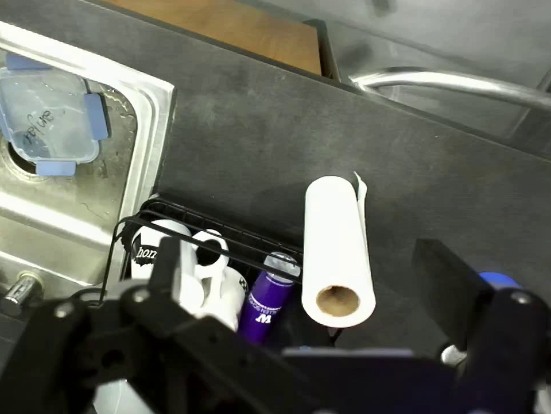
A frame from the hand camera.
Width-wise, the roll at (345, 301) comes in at 63 millimeters.
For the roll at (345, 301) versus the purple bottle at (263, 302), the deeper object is the purple bottle.
